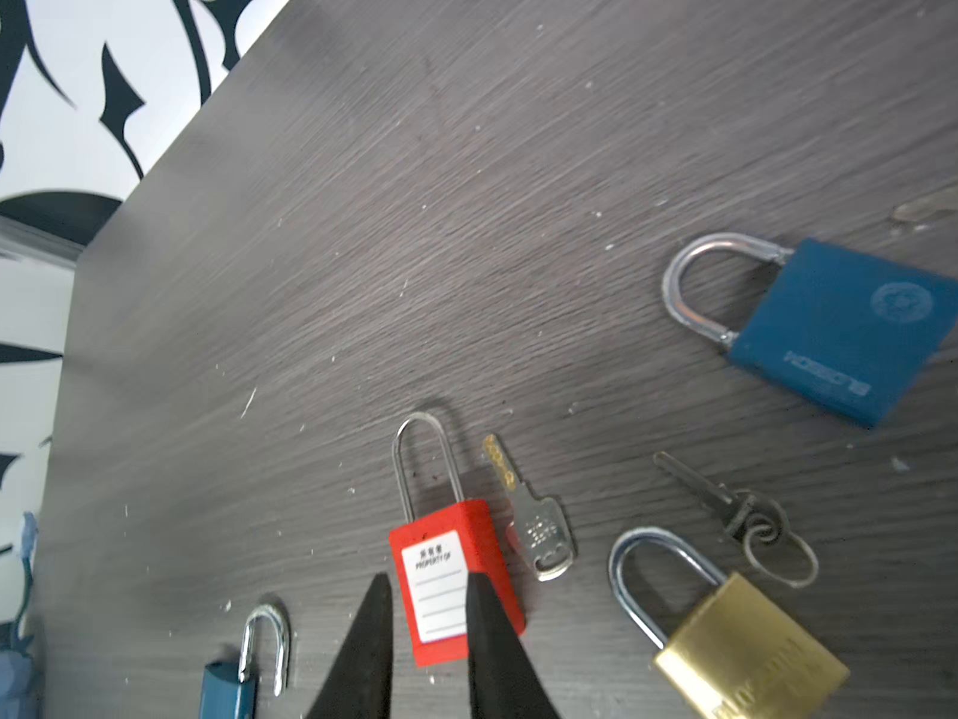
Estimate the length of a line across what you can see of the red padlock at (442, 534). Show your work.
Physical size ≈ 4.1 cm
Opposite edges: (390, 546), (492, 524)
Apparent size = √((492 − 390)² + (546 − 524)²) = 104 px
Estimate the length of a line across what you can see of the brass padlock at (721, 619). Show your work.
Physical size ≈ 3.4 cm
Opposite edges: (669, 679), (752, 585)
Apparent size = √((752 − 669)² + (679 − 585)²) = 125 px
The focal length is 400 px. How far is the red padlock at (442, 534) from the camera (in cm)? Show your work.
Depth = focal length × physical size ÷ apparent size = 400 × 4.1 ÷ 104 = 15.8 cm
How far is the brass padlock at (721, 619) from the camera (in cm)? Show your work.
Depth = focal length × physical size ÷ apparent size = 400 × 3.4 ÷ 125 = 10.9 cm
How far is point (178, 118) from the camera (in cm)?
48.9
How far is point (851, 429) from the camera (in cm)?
10.8
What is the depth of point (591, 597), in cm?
13.6
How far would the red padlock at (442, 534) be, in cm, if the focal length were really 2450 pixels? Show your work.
Depth = focal length × physical size ÷ apparent size = 2450 × 4.1 ÷ 104 = 96.6 cm
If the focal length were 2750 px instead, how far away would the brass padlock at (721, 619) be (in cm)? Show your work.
Depth = focal length × physical size ÷ apparent size = 2750 × 3.4 ÷ 125 = 74.8 cm
